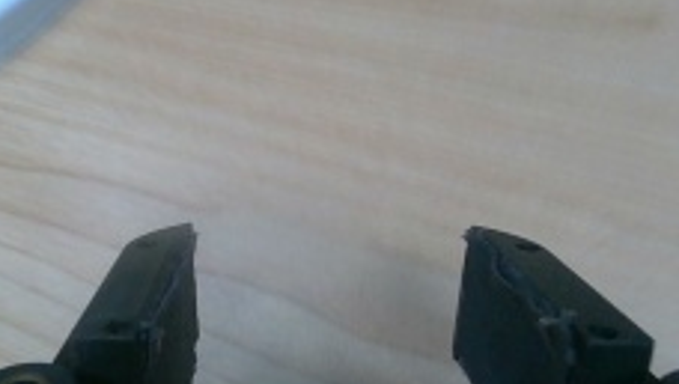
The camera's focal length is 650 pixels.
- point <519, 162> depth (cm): 16.3
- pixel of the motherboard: Can't see any motherboard.
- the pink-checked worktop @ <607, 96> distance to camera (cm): Pink-checked worktop not found.
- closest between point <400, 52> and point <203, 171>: point <203, 171>
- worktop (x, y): <528, 72>
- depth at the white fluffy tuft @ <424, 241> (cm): White fluffy tuft not found.
